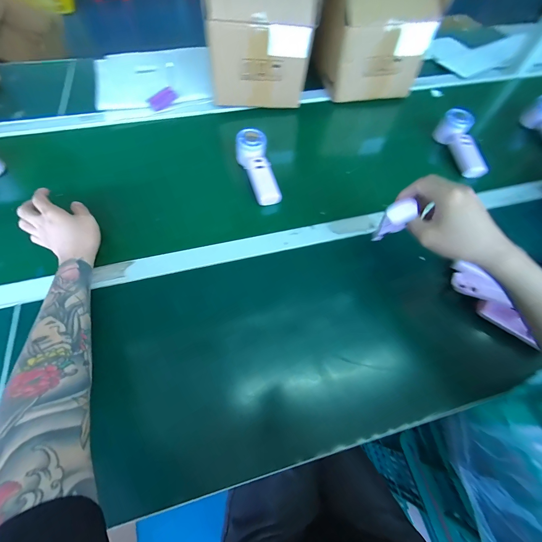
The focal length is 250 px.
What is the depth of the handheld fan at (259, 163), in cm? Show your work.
Edges: (246, 128), (266, 206)
Actual span ~ 16.6 cm
Apparent span = sqrt((266 - 246)**2 + (206 - 128)**2) = 81 px
Depth = focal length * actual span / apparent span = 250 * 16.6 / 81 = 51.2 cm
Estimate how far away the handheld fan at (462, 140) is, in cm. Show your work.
Edges: (451, 108), (471, 178)
Actual span ~ 16.3 cm
Apparent span = sqrt((471 - 451)**2 + (178 - 108)**2) = 73 px
Depth = focal length * actual span / apparent span = 250 * 16.3 / 73 = 55.8 cm
